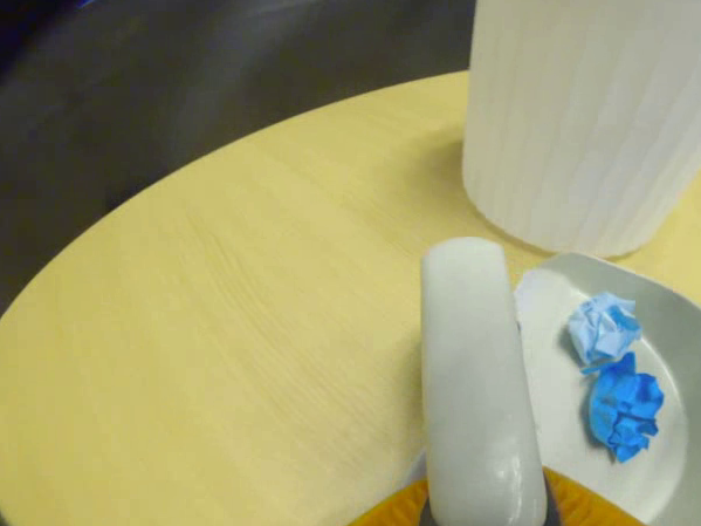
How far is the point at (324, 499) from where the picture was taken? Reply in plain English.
The depth at the point at (324, 499) is 170 mm.
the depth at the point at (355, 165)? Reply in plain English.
From the lens, the point at (355, 165) is about 400 mm away.
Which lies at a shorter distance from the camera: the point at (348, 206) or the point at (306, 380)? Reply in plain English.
In the comparison between the point at (348, 206) and the point at (306, 380), the closer to the camera is the point at (306, 380).
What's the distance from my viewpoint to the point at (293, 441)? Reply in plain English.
The camera sees the point at (293, 441) at a depth of 200 mm.
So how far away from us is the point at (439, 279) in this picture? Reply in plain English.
The point at (439, 279) is at a depth of 143 mm.
